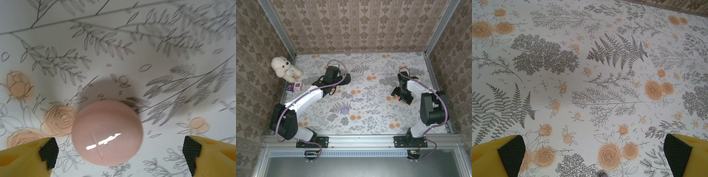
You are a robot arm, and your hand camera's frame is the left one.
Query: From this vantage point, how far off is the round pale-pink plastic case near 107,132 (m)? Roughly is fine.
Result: 0.09 m
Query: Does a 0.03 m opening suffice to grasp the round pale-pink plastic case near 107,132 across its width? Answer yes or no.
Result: No
